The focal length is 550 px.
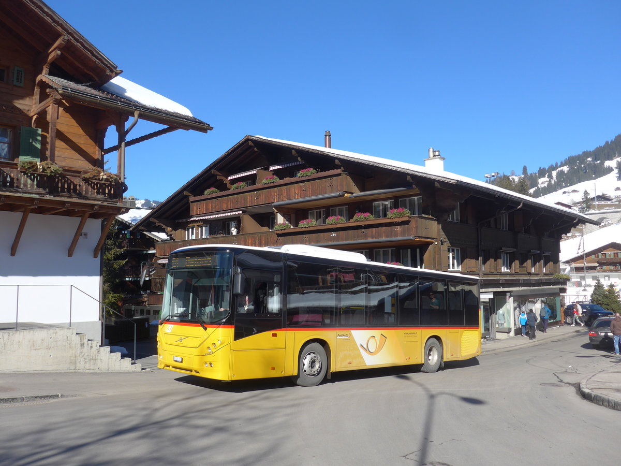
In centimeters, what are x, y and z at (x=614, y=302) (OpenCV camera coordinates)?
(2643, 605, 4744)

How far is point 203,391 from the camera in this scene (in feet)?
38.9

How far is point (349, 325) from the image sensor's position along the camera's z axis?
1403cm

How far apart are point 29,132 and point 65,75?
2782mm

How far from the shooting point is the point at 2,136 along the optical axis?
16.8 meters

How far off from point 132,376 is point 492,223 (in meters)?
24.3

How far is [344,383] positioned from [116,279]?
2975cm

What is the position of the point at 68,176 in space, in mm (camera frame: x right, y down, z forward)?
(-7440, -1743, 16781)

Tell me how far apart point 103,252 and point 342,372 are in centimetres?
923

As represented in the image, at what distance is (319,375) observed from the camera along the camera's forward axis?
43.5 ft

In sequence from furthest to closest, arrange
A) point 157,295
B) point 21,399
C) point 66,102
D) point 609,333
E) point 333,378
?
point 157,295 > point 609,333 > point 66,102 > point 333,378 > point 21,399

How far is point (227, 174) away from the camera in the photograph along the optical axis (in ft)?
126

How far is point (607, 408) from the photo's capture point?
430 inches

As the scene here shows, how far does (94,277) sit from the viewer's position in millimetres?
18234

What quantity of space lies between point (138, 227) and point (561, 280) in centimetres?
3242

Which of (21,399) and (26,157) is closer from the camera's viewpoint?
(21,399)

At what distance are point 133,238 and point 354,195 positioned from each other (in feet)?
76.0

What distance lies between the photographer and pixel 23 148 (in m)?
16.7

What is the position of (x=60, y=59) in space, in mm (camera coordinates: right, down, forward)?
(-8218, -5685, 17922)

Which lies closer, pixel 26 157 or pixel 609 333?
pixel 26 157

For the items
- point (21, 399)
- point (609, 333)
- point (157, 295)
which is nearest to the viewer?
point (21, 399)

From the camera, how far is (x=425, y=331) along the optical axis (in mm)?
16812

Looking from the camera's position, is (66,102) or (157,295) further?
(157,295)
